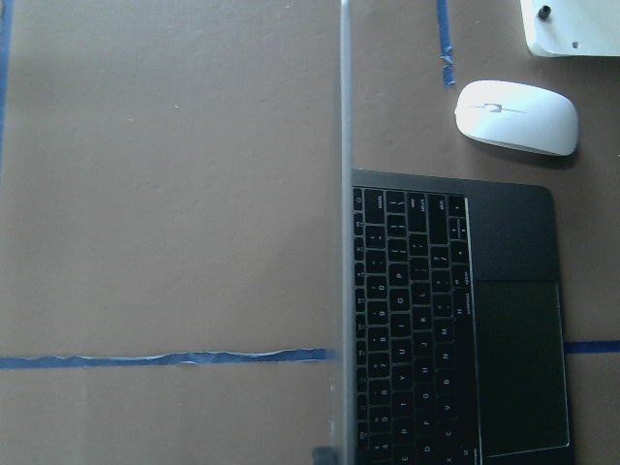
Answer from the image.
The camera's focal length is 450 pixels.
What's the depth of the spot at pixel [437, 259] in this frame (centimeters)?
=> 36.9 centimetres
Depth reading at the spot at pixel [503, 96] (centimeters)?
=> 39.0 centimetres
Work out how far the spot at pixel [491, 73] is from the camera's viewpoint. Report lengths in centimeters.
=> 42.0 centimetres
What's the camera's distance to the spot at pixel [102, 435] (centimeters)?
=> 35.2 centimetres
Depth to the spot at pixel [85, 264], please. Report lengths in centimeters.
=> 37.0 centimetres
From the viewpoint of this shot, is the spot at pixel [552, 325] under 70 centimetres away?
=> Yep
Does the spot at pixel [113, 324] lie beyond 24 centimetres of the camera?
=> Yep
